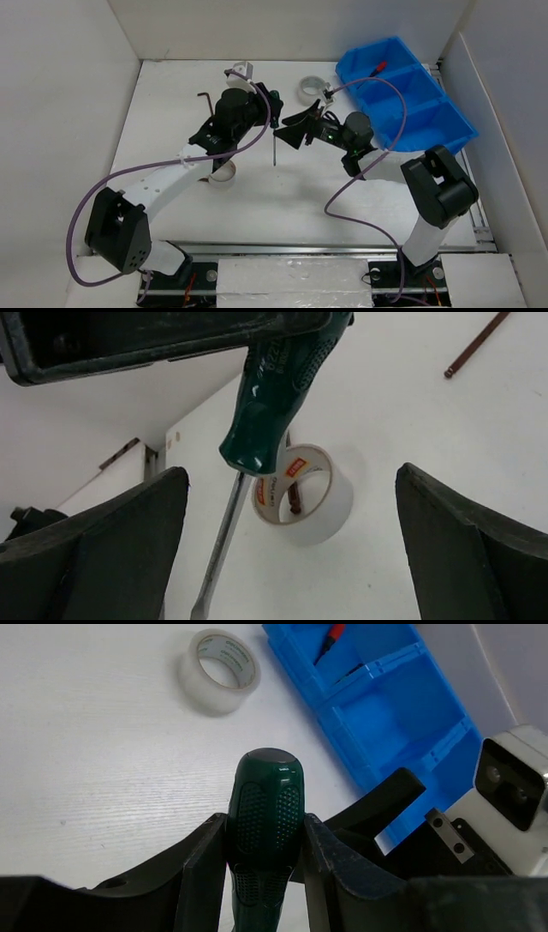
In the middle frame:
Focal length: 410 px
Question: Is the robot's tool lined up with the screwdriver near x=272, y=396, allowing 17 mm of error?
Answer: no

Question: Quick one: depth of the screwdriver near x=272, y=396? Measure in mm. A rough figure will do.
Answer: 132 mm from the camera.

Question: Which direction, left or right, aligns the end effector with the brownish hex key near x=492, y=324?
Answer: Right.

